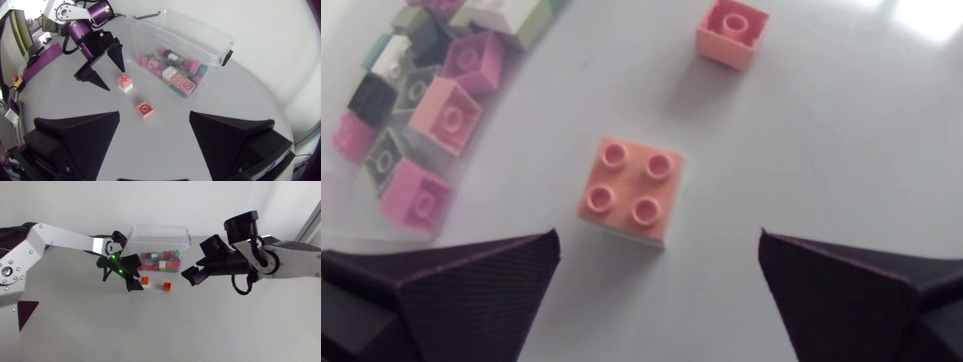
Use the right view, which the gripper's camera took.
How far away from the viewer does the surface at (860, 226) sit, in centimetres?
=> Roughly 13.3 cm
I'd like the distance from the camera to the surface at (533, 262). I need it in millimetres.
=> Roughly 90 mm
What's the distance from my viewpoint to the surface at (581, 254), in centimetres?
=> Roughly 14.6 cm
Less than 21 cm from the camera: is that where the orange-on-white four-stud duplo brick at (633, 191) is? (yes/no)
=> Yes
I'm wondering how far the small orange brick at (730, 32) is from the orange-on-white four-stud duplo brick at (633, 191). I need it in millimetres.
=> Roughly 100 mm
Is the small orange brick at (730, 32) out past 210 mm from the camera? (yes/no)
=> No
